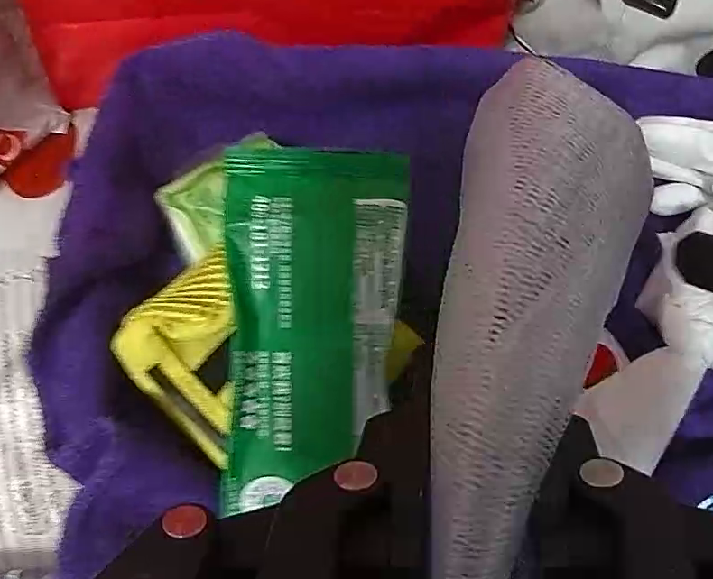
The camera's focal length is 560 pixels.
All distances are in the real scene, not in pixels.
<question>Tell me the distance between pixel (330, 206) and pixel (305, 517). Round it. Don't use digits.</question>
<answer>ten centimetres</answer>
<question>Tell me the distance between pixel (268, 175) and pixel (602, 224). Round it. Don't use digits.</question>
<answer>ten centimetres</answer>
<question>Tell me the distance between pixel (597, 388) and pixel (270, 380). Round it. Don't use digits.</question>
<answer>twelve centimetres</answer>
<question>In terms of distance to the camera, which is greater: pixel (305, 517) or pixel (268, 175)?</question>
<answer>pixel (268, 175)</answer>
<question>is pixel (270, 380) further away than 25 centimetres from cam</question>
<answer>no</answer>
<question>Checking: how far is pixel (310, 307) from my camera right now? Round it. Don't use digits.</question>
<answer>sixteen centimetres</answer>
<question>How much farther away does pixel (597, 388) sit than pixel (330, 206)? Round it. Don't use digits.</question>
<answer>three centimetres</answer>
